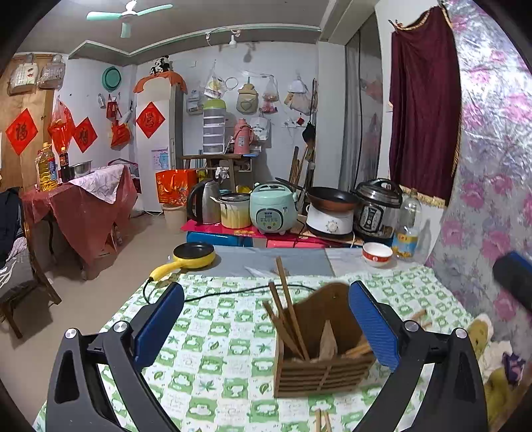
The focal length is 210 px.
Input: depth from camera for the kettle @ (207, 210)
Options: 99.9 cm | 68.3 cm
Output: 99.9 cm
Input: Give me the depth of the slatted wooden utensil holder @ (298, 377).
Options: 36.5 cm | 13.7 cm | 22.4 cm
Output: 22.4 cm
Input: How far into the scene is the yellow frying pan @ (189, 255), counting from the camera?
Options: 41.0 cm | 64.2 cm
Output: 64.2 cm
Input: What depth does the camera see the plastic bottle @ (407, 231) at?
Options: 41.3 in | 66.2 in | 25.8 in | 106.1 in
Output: 25.8 in
